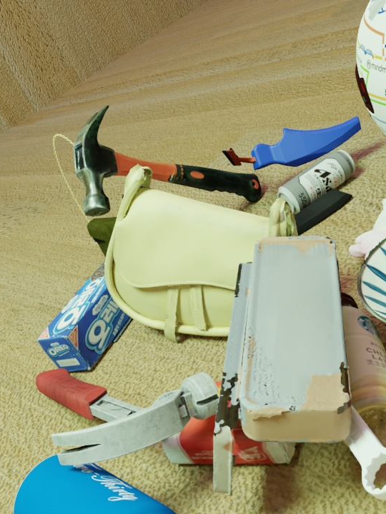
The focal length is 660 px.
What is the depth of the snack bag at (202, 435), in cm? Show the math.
Edges: (162, 444), (295, 444)
Real size ≈ 11.5 cm
Size in pixels = 295 - 162 = 133 px
Depth = focal length * real size / size in pixels = 660 * 11.5 / 133 = 57.1 cm
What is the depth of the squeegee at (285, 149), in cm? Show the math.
Edges: (222, 151), (360, 128)
Real size ≈ 19.4 cm
Size in pixels = sqrt((360 - 222)^2 + (151 - 128)^2) = 140 px
Depth = focal length * real size / size in pixels = 660 * 19.4 / 140 = 91.5 cm
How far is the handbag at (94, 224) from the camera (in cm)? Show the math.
Edges: (56, 133), (108, 245)
Real size ≈ 15.3 cm
Size in pixels = sqrt((108 - 56)^2 + (245 - 133)^2) = 123 px
Depth = focal length * real size / size in pixels = 660 * 15.3 / 123 = 82.1 cm
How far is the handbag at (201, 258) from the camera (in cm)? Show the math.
Edges: (123, 193), (296, 234)
Real size ≈ 19.0 cm
Size in pixels = sqrt((296 - 123)^2 + (234 - 193)^2) = 178 px
Depth = focal length * real size / size in pixels = 660 * 19.0 / 178 = 70.4 cm
